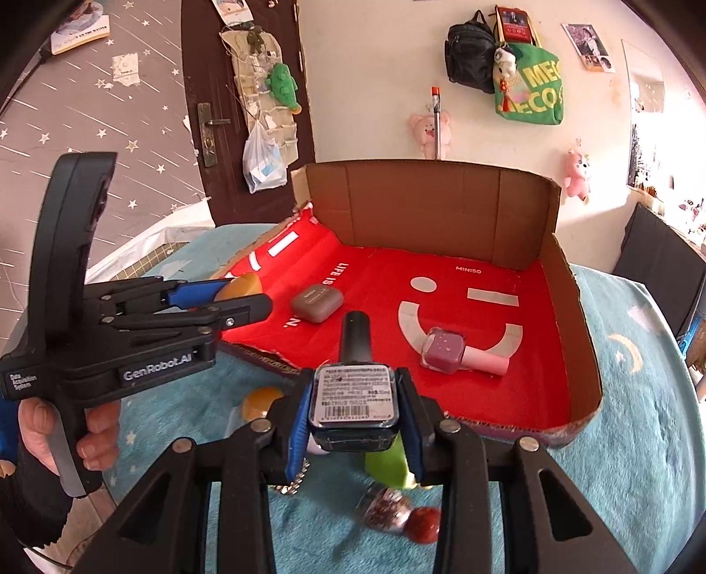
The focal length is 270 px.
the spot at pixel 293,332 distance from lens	28 cm
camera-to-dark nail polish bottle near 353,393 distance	10 cm
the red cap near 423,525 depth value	11 cm
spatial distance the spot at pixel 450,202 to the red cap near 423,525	34 cm
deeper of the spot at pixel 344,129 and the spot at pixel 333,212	The spot at pixel 344,129
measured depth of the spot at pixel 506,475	6 cm
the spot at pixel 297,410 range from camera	9 cm
